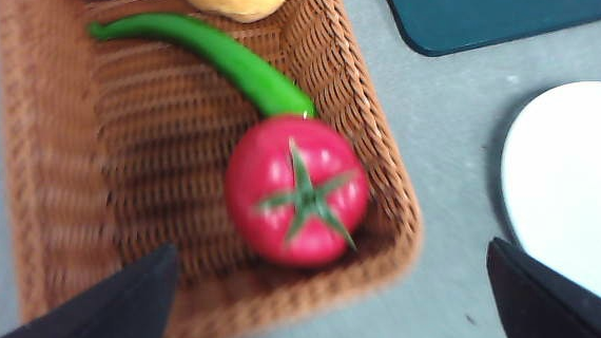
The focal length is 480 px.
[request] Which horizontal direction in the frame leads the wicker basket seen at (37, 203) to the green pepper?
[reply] right
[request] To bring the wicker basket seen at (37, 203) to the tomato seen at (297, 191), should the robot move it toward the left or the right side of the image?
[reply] right
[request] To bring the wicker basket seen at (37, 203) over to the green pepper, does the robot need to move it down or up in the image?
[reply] up
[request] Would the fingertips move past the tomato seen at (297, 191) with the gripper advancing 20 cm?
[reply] yes
